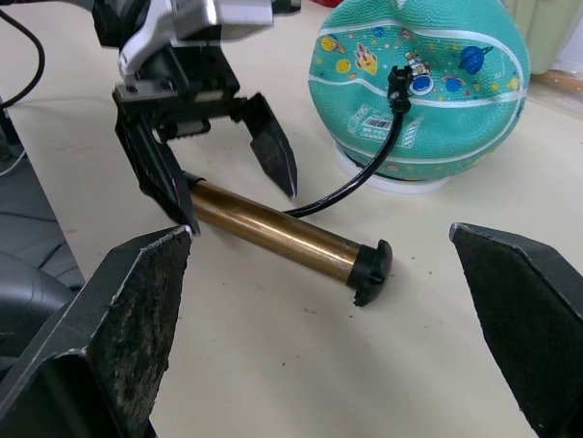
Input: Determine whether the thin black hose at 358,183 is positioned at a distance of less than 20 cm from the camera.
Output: No.
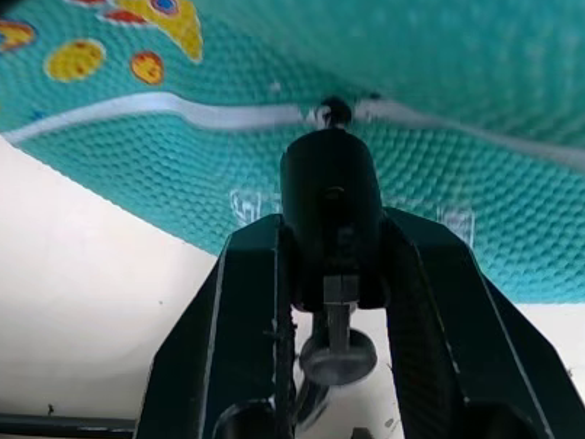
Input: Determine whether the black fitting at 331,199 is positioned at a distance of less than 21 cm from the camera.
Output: Yes.
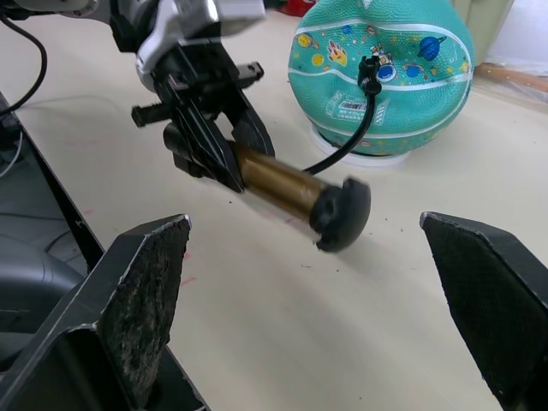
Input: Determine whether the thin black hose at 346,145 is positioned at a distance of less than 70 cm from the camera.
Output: Yes.
